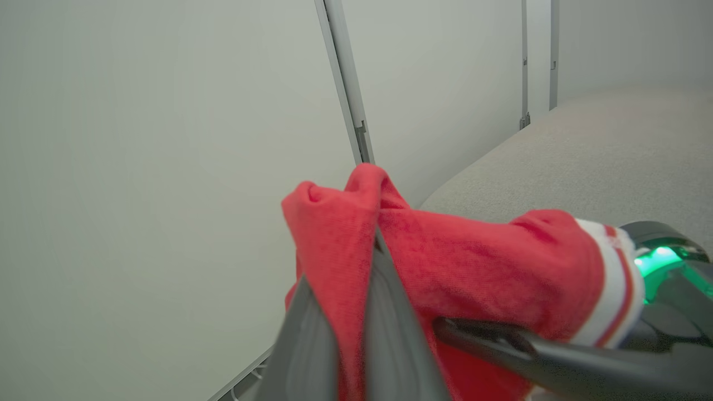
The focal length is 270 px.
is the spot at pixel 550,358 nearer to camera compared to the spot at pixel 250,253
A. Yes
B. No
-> A
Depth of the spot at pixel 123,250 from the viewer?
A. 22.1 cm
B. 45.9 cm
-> B
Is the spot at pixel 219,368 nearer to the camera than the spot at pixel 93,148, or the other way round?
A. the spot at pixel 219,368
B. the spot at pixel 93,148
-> B
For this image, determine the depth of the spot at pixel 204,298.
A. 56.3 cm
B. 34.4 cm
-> A
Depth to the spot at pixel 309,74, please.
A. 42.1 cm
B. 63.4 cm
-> B
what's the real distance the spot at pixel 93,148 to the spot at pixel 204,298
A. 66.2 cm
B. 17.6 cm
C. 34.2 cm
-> C
